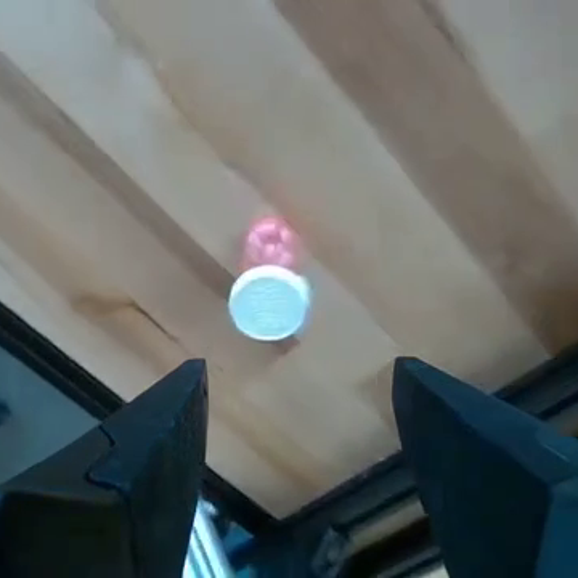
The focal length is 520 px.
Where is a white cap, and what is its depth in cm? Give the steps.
Location: (268, 302)
Edge pixels: (256, 339), (281, 266)
Size in the image = sqrt((281 - 256)^2 + (339 - 266)^2) = 77 px
Real size ≈ 2.9 cm
Depth = focal length * real size / size in the image = 520 * 2.9 / 77 = 19.6 cm
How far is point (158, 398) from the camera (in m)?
0.083
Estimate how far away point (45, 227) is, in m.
0.238
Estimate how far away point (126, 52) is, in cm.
20.1
